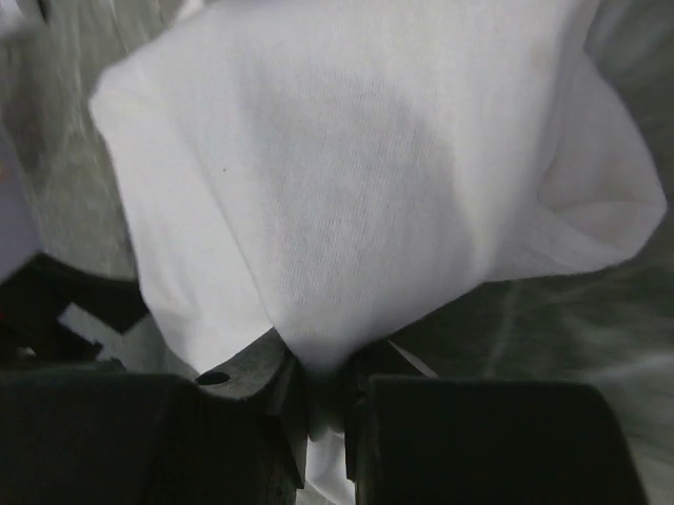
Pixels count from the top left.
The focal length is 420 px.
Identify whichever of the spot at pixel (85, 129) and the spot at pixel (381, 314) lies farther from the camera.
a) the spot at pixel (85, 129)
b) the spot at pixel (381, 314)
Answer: a
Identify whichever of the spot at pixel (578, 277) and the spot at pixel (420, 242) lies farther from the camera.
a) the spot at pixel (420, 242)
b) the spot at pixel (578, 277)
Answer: b
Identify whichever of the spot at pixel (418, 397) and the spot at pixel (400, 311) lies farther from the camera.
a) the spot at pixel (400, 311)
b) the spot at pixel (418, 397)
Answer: a
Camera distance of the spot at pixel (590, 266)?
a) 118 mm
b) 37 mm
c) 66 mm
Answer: a
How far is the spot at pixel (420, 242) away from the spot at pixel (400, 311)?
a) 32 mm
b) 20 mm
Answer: b
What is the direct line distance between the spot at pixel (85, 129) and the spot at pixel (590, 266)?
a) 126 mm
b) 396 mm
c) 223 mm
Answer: b
